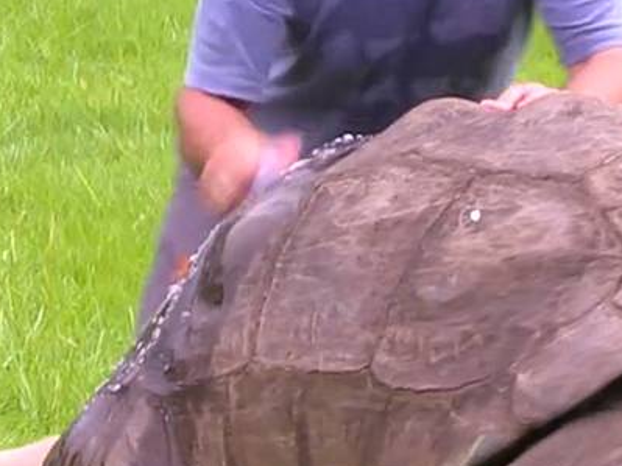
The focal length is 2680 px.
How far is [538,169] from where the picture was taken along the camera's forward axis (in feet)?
12.6

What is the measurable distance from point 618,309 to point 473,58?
105 centimetres

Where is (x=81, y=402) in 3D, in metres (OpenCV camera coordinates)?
(-0.44, 0.33, 5.21)

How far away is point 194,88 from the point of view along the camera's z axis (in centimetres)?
441

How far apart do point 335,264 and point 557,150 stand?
0.36m

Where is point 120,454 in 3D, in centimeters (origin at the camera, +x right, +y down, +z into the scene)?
(-28, 33, 401)

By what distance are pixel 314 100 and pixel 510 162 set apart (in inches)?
31.2

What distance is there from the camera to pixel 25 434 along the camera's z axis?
5.04 meters

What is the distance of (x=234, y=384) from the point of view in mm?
3869

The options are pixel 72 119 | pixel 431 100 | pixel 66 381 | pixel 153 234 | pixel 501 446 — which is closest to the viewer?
pixel 501 446

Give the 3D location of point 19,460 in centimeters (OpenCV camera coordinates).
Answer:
(-49, 39, 458)

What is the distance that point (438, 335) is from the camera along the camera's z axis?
12.1ft

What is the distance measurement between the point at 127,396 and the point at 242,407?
30cm

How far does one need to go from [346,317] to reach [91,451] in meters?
0.52

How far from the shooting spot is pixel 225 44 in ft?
14.4

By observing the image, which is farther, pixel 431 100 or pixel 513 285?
pixel 431 100

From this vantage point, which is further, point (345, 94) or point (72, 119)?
point (72, 119)

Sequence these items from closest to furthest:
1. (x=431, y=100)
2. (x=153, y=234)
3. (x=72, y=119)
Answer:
(x=431, y=100)
(x=153, y=234)
(x=72, y=119)

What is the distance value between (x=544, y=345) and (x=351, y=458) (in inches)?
13.2

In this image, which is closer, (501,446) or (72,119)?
(501,446)

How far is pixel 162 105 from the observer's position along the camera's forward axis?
803 cm

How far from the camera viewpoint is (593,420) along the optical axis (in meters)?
3.51

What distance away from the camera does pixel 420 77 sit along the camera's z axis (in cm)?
452
